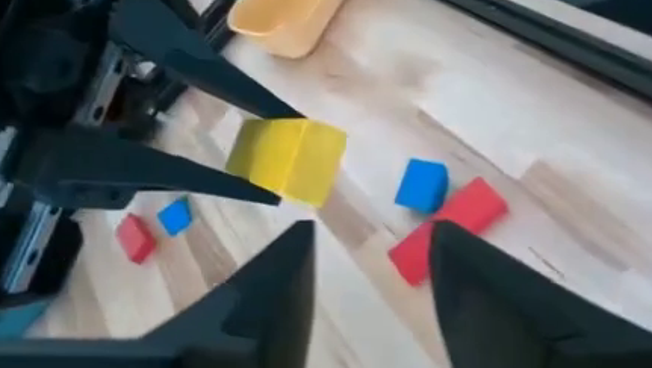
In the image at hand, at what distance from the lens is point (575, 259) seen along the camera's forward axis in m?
0.315

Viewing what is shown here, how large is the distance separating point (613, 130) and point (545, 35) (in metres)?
0.096

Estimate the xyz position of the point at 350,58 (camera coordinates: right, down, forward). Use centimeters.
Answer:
(2.6, -13.2, 50.8)

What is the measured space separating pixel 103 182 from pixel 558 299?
0.148 m

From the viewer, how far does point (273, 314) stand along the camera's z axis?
65 mm

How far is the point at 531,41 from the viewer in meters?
0.392

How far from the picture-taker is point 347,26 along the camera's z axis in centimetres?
53.1

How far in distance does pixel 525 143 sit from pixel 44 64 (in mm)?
317

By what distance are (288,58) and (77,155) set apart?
0.423m

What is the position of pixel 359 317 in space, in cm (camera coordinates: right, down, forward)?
(2.6, 10.2, 38.2)

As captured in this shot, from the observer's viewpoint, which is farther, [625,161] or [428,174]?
[428,174]

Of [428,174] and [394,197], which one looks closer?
[428,174]

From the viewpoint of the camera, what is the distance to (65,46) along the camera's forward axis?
6.74 inches

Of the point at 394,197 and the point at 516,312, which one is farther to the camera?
the point at 394,197

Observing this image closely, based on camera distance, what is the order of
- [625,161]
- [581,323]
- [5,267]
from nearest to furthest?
1. [581,323]
2. [5,267]
3. [625,161]

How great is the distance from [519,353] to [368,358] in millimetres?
313

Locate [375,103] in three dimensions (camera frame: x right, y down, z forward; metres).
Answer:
(0.048, -0.076, 0.462)

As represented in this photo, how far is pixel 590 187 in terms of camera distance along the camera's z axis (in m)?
0.327

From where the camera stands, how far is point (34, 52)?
16.5 centimetres

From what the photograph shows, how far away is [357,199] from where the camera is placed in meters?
0.428

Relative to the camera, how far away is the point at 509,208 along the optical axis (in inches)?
13.84

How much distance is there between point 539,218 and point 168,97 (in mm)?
500

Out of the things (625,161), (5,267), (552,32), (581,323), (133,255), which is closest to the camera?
(581,323)
